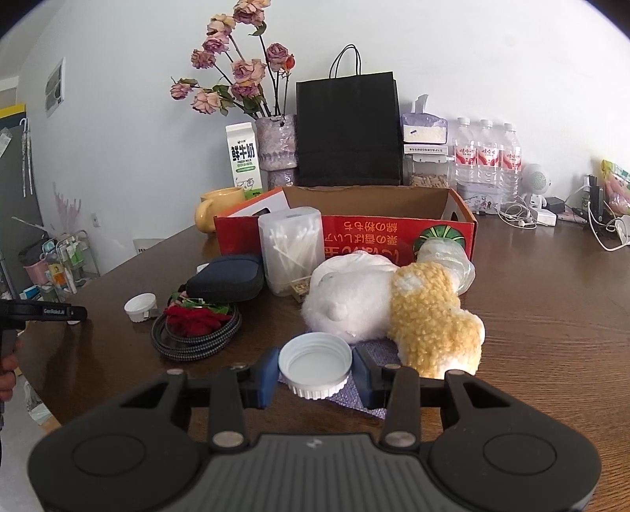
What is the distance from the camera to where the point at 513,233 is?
0.446 metres

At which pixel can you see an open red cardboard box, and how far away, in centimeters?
[346, 232], 32.1 centimeters

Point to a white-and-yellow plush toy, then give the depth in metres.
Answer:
(393, 307), 0.193 metres

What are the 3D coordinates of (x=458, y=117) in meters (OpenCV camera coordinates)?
(0.359, -0.421, 0.589)

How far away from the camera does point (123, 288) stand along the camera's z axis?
14.62 inches

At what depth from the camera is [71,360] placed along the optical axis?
22.5cm

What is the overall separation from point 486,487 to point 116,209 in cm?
161.4

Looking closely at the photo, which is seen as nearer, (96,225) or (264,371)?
(264,371)

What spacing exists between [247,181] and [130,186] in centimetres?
79.9

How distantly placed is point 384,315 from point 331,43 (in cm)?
79.3

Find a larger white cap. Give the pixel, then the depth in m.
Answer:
(315, 364), 0.128 m

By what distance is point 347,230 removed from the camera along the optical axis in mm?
319

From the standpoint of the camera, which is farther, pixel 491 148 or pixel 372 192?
pixel 491 148

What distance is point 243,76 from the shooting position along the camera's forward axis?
53.6 centimetres

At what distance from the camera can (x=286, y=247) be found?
29.0cm

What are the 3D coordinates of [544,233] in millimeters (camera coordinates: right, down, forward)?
(459, -101, 449)

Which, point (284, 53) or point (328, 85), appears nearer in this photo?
point (284, 53)

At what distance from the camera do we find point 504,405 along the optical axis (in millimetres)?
64

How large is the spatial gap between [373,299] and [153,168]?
3.867 ft

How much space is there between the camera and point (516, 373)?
0.177 m
